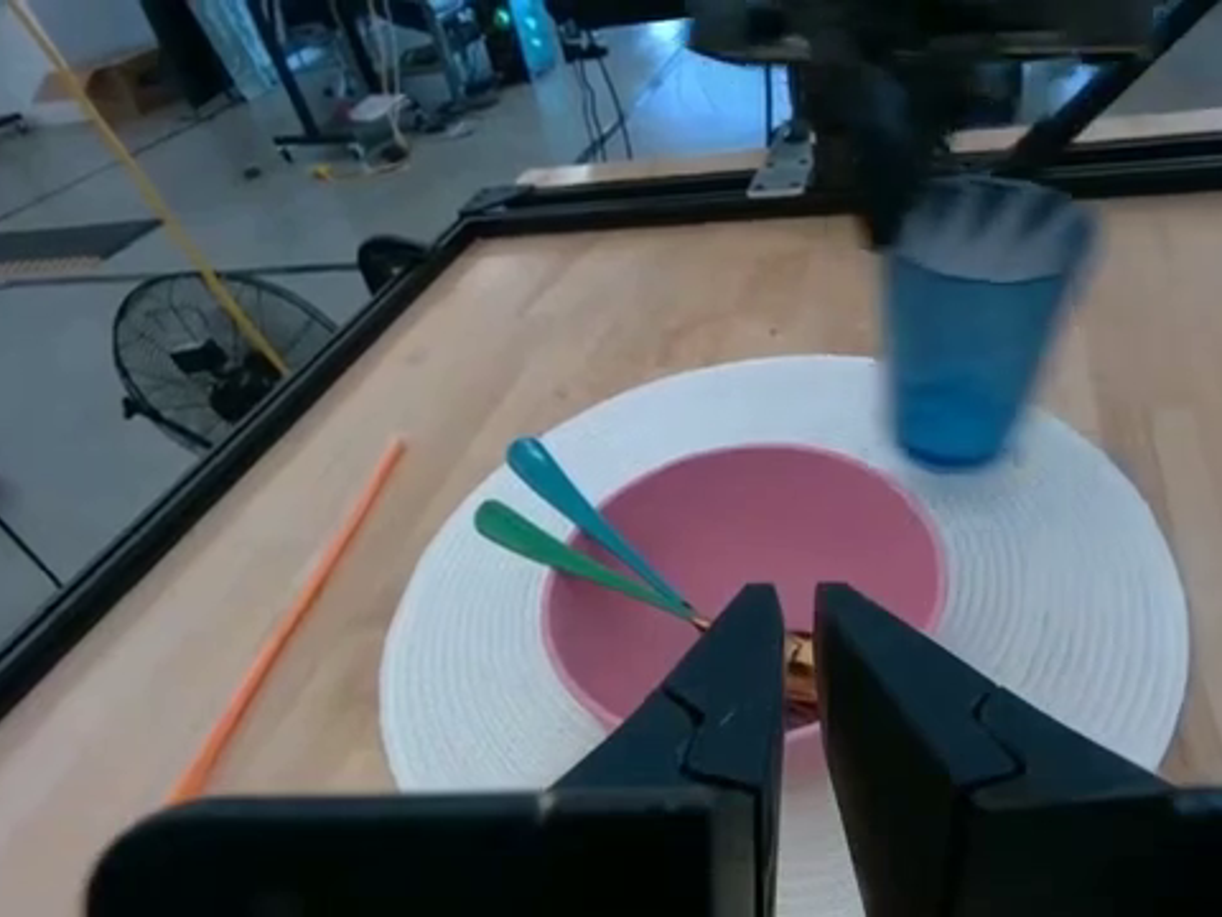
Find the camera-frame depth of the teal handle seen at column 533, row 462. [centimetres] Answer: Close to 33.6 centimetres.
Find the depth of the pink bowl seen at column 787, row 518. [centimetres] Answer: Close to 35.7 centimetres.
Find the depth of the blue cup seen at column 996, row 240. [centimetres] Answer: Close to 34.4 centimetres.
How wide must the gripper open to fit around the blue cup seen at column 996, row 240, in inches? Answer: 2.9 inches
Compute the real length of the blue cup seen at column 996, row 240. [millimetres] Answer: close to 130 millimetres
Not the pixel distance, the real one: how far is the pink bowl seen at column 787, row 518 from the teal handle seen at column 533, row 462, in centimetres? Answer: ~11.0 centimetres
